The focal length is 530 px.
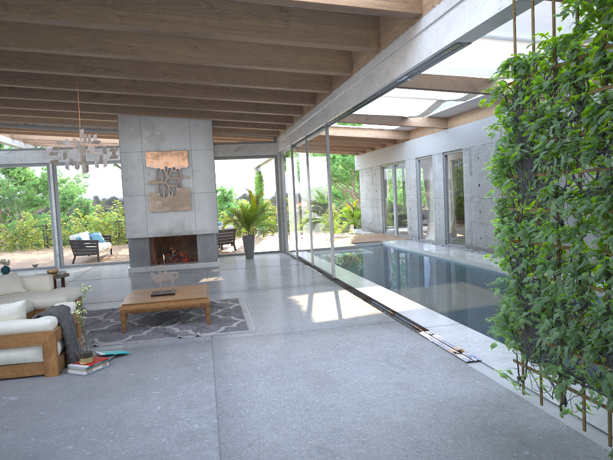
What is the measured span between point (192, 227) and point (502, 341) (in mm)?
8206

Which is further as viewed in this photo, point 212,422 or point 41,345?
point 41,345

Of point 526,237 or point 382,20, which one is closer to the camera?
point 526,237

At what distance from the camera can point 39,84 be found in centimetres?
861

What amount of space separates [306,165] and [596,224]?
28.9ft

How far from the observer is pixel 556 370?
321 cm

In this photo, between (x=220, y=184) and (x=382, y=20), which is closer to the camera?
(x=382, y=20)

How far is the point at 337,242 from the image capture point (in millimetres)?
16419

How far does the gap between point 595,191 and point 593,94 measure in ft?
1.79

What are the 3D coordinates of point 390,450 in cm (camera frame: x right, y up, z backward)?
(49, -130, -313)

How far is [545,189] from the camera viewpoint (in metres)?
3.22

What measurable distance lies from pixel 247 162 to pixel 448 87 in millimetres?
6454

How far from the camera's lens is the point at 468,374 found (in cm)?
433

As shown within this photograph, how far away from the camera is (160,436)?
3458mm

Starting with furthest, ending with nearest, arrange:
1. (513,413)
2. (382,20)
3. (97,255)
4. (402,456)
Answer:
(97,255)
(382,20)
(513,413)
(402,456)

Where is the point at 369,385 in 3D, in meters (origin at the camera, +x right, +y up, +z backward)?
(0.50, -1.23, -4.19)

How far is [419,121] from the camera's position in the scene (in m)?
13.9

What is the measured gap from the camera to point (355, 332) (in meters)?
5.83

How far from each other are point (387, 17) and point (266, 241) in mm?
9414

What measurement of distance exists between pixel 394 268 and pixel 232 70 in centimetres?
526

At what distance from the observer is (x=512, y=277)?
3700 millimetres

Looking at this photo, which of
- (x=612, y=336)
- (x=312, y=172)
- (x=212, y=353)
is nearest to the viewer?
(x=612, y=336)

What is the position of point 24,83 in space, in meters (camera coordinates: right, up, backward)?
(-4.55, 2.36, -8.57)
